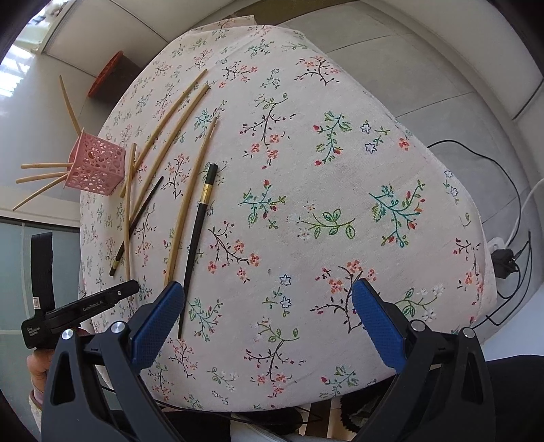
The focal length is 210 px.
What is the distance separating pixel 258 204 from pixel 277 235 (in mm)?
32

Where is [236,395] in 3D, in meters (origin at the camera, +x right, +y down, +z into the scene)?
(-0.035, 0.185, 0.169)

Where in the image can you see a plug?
[503,262]

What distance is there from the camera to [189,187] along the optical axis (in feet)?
0.688

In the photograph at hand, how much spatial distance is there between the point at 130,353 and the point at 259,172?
0.166 metres

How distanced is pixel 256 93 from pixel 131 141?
0.838 ft

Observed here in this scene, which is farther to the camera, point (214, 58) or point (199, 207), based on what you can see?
point (214, 58)

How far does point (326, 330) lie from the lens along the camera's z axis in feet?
0.480

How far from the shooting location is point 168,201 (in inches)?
9.01

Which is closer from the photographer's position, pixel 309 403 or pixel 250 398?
pixel 309 403

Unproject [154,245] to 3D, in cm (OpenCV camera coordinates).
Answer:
(-14.1, 2.6, 23.2)

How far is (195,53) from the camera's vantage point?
0.263 metres

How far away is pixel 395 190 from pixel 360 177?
0.098ft

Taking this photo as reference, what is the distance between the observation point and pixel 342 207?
0.152 metres

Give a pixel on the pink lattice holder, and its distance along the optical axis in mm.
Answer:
(97, 167), 237 mm

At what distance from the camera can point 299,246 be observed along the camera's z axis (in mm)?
163

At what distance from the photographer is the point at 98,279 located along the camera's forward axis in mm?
304

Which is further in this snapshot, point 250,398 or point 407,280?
point 250,398

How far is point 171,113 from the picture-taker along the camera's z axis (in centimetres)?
25.1
